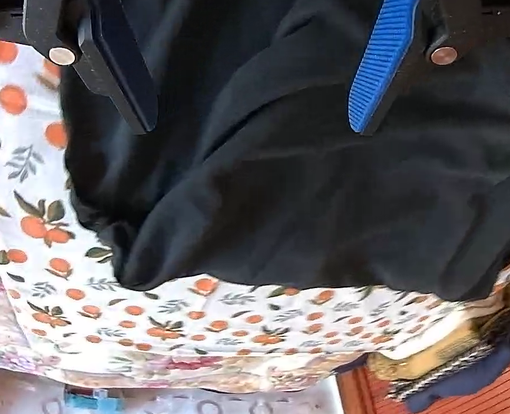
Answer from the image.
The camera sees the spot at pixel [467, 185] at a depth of 22.9 cm.
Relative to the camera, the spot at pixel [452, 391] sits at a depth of 49.6 cm.
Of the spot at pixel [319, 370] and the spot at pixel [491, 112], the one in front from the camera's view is the spot at pixel [491, 112].
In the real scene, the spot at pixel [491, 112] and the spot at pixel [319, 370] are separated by 127.9 cm, point to point.
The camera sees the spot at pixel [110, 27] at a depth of 6.8 cm.
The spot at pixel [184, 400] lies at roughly 191.4 cm from the camera.
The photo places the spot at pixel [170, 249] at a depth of 22.8 cm.
